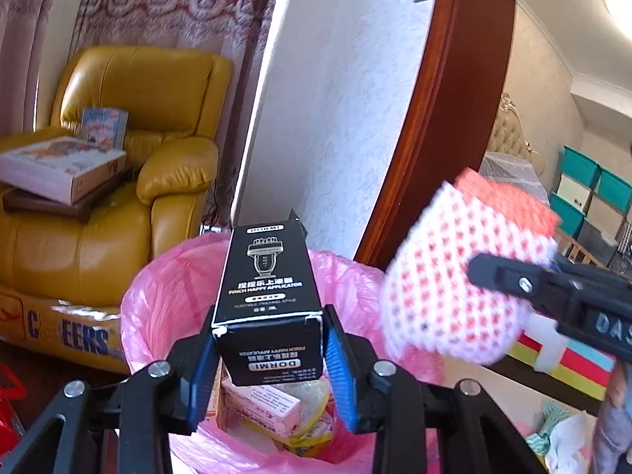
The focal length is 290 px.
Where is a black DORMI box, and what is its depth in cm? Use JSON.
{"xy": [267, 318], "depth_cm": 9.3}
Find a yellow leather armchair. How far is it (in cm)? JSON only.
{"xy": [171, 93], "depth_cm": 108.5}
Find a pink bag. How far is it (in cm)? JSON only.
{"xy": [166, 303], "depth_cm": 21.7}
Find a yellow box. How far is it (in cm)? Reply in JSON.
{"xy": [84, 335], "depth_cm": 66.5}
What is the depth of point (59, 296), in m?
0.638
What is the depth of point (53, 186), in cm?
57.1
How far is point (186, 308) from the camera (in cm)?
26.7
